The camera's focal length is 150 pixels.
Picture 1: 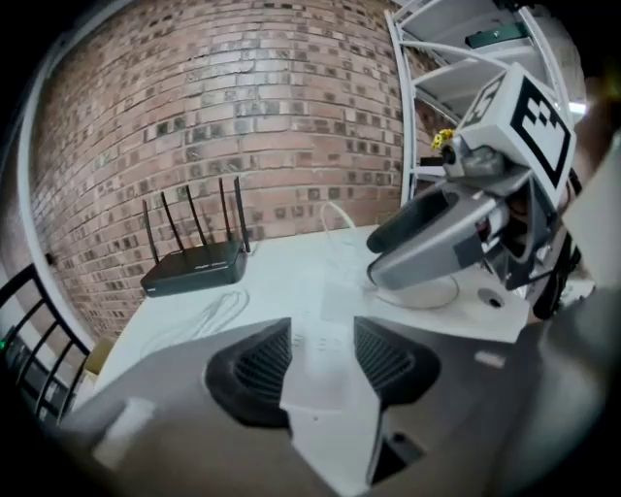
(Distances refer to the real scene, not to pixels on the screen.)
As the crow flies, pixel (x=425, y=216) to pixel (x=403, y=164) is 0.620 m.
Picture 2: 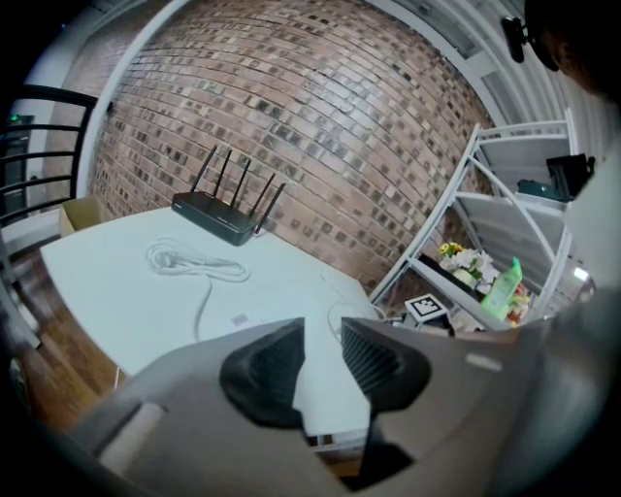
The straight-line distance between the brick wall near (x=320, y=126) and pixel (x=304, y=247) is 0.514 m.
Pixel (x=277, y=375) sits 0.067 m from the camera.
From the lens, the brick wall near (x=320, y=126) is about 0.485 m away.
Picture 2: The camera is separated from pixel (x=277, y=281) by 0.357 m.
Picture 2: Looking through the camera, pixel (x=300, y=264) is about 0.524 m away.
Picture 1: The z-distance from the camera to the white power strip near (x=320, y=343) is 0.165 m.
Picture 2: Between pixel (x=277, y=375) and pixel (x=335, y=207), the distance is 0.596 m.
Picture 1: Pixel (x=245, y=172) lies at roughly 0.410 m from the camera.
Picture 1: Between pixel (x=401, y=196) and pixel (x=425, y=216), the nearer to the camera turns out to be pixel (x=425, y=216).
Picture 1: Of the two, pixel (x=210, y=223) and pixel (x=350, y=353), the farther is pixel (x=210, y=223).
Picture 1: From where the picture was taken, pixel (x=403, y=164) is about 0.553 m away.
